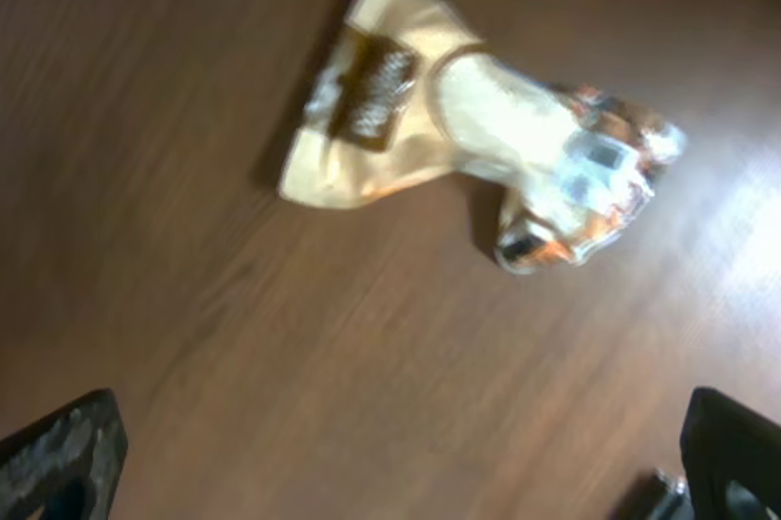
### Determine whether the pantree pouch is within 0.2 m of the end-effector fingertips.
no

